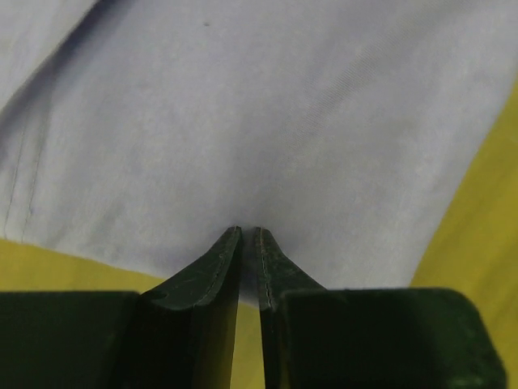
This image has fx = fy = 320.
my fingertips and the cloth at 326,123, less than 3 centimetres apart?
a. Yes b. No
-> b.
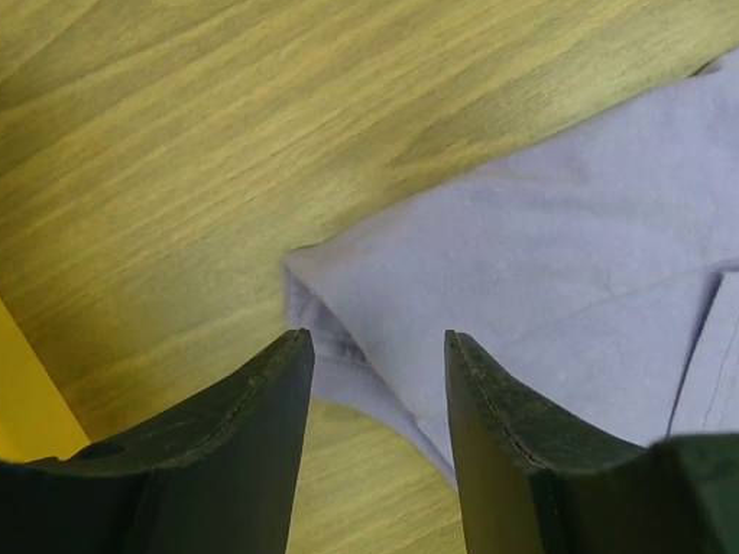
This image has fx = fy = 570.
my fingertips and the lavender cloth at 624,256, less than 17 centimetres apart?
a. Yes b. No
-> a.
